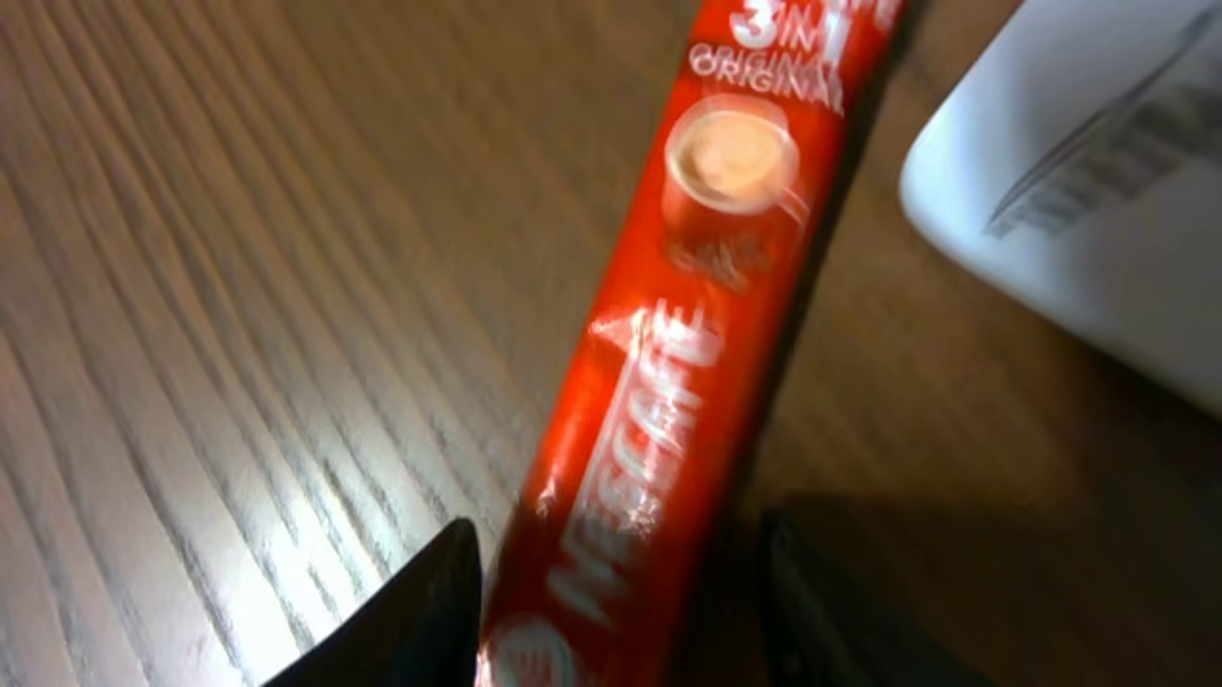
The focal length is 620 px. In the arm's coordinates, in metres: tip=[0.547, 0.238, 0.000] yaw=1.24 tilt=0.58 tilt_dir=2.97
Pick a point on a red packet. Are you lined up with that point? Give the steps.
Red packet: at (625, 485)
Going straight down, the gripper lands at: (604, 568)
Offset right in the picture ~ 0.004 m
Offset up in the picture ~ 0.013 m
Picture right, in the arm's axes = (cos(yaw), sin(yaw)) = (cos(1.24), sin(1.24)) = (0.325, 0.946)
Picture up, in the arm's axes = (-sin(yaw), cos(yaw)) = (-0.946, 0.325)
Move = offset right * picture right + offset up * picture up = 0.004 * (0.325, 0.946) + 0.013 * (-0.946, 0.325) = (-0.011, 0.008) m
New position = tip + move = (0.547, 0.238) + (-0.011, 0.008) = (0.536, 0.246) m
Length of the move = sqrt((-0.011)**2 + 0.008**2) = 0.014 m
Lined up (within 0.02 m)? 0.014 < 0.02, so yes
